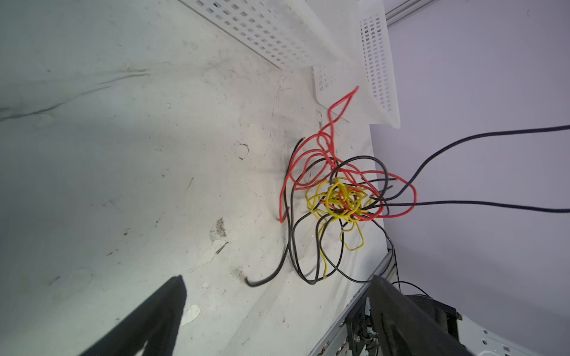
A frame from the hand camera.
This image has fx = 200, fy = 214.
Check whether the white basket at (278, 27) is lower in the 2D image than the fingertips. no
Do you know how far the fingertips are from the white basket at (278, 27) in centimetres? 22.6 cm
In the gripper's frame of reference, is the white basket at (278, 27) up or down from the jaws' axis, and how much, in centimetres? up 12.3 cm
